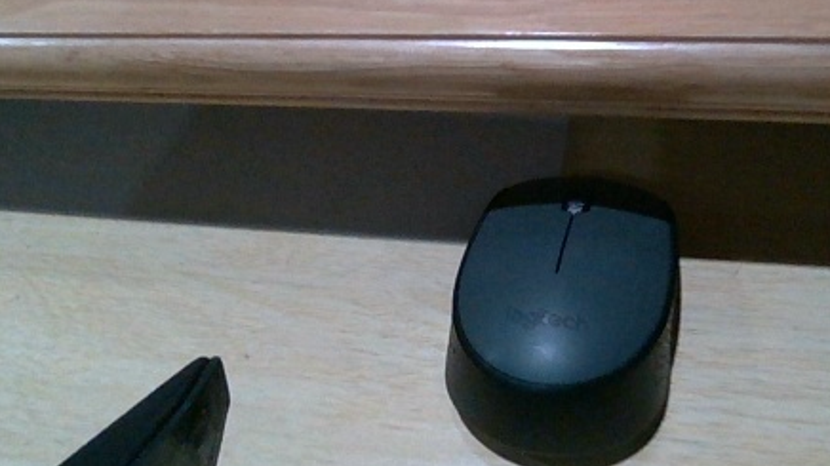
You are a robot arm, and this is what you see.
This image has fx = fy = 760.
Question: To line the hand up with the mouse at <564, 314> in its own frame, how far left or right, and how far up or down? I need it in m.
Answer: Right 0.020 metres and down 0.049 metres

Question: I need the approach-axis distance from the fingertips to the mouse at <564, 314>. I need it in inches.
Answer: 3.0 inches

